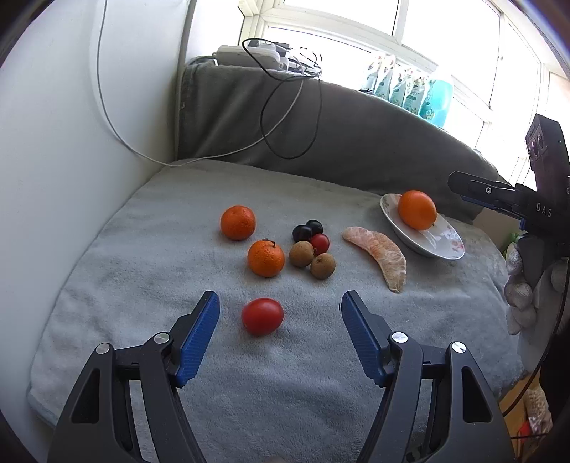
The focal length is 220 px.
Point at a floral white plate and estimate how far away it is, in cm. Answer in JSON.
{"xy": [440, 240], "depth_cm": 32.2}
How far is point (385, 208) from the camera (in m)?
0.32
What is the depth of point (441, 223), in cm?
34.4
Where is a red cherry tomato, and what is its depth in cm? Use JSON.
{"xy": [262, 315], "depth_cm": 15.2}
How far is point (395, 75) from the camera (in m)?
0.57
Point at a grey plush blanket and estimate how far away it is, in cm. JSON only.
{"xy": [294, 394], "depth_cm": 12.6}
